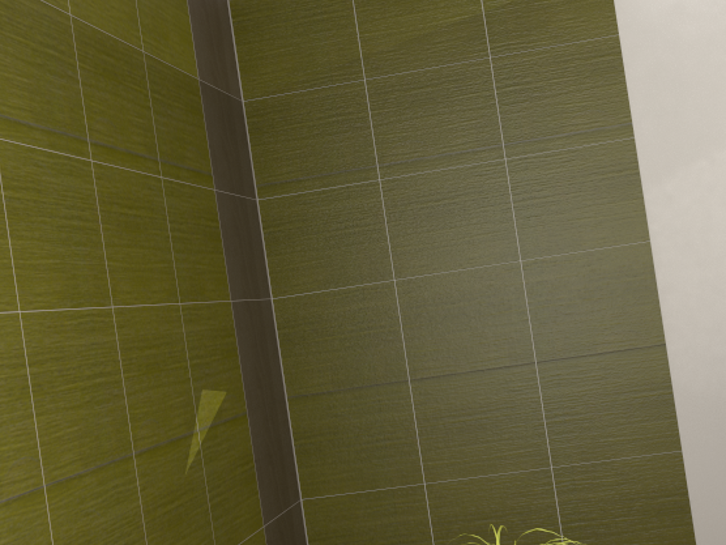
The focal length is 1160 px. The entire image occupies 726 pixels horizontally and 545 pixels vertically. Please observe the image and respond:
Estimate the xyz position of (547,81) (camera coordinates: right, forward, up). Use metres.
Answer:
(0.74, 4.61, 0.76)

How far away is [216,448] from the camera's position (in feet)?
12.9

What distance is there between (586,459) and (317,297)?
4.19 ft

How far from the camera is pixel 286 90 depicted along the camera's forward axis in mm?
4830

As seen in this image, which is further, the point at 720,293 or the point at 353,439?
the point at 353,439

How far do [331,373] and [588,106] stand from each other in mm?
1503

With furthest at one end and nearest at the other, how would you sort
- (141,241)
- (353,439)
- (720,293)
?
(353,439) → (720,293) → (141,241)

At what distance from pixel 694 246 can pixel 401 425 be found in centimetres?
138

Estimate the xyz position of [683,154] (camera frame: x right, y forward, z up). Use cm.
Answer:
(126, 450, 46)

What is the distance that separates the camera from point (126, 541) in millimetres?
3144

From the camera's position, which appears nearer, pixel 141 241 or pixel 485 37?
pixel 141 241

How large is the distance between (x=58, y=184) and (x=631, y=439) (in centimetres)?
252

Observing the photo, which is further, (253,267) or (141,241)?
(253,267)

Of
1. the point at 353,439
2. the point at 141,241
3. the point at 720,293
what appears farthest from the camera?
the point at 353,439

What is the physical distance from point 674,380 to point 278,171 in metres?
1.82

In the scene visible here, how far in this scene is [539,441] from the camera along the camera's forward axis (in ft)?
15.1

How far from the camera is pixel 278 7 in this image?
15.9 feet

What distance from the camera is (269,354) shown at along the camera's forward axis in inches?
184

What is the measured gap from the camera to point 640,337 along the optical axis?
4529mm

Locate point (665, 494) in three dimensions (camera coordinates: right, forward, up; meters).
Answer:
(1.20, 4.50, -0.88)

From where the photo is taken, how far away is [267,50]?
4.85m

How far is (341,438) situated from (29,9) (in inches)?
90.7

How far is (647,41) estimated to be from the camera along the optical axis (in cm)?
454
